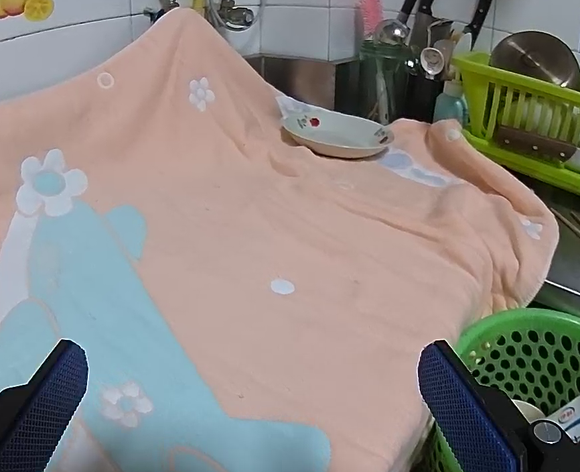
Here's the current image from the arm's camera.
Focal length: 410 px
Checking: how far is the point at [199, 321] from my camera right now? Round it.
33 cm
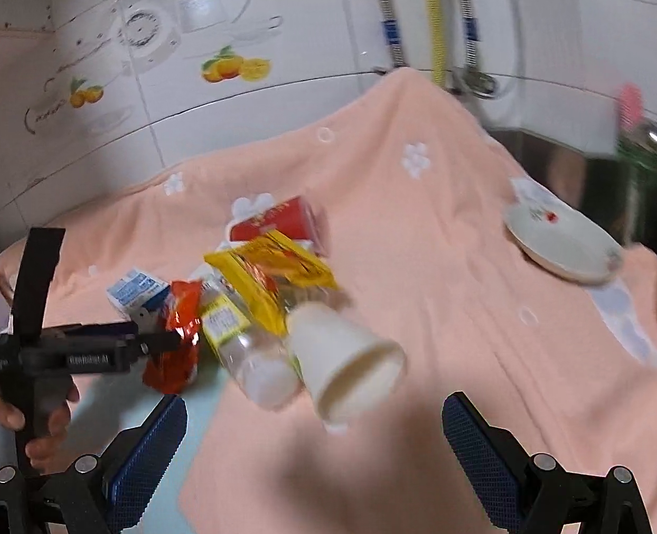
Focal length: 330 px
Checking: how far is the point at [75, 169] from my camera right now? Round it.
41 cm
